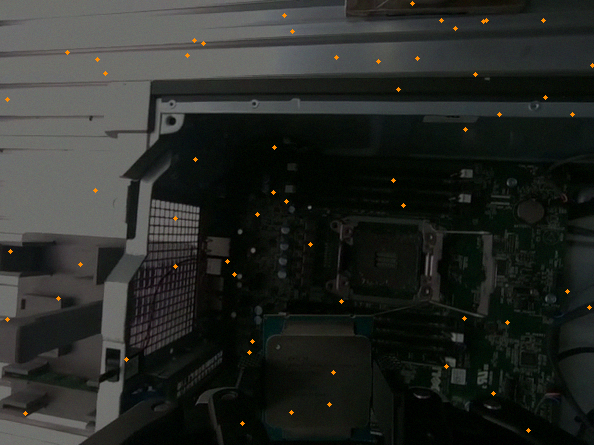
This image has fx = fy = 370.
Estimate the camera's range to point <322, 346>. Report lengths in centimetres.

14.3 cm.

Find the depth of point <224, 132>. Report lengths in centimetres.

27.9 cm.

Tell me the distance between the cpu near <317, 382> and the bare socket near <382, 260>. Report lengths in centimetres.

19.9 cm.

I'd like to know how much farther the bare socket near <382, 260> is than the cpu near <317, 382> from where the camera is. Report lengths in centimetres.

18.4 cm.

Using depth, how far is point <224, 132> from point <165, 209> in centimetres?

7.3 cm.

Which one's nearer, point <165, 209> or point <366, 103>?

Point <366, 103>.

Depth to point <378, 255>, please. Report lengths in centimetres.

32.9 cm.

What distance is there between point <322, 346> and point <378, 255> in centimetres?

19.7 cm.

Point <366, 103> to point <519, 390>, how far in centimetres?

27.7 cm.

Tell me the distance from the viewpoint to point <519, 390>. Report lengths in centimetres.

30.4 cm.

